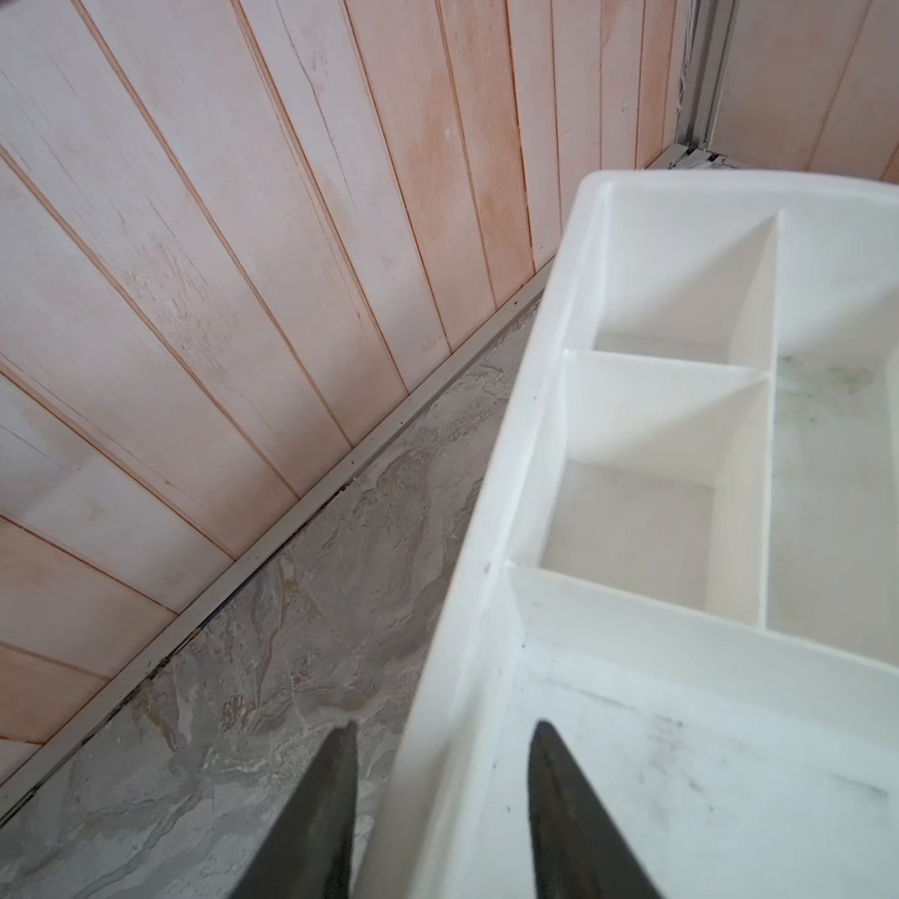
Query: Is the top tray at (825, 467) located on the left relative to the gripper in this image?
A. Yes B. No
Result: B
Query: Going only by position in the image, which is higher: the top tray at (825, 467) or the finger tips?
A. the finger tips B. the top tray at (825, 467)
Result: B
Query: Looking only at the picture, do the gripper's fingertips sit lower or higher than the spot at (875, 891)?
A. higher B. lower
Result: A
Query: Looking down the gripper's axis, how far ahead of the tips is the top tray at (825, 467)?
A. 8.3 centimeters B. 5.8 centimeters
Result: A
